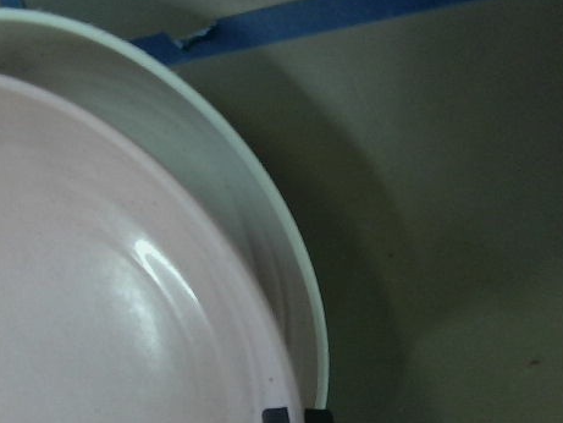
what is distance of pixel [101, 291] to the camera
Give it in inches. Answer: 7.1
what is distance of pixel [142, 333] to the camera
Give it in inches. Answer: 7.1
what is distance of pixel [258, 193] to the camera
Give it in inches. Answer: 6.9
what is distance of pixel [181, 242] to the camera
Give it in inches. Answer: 6.6
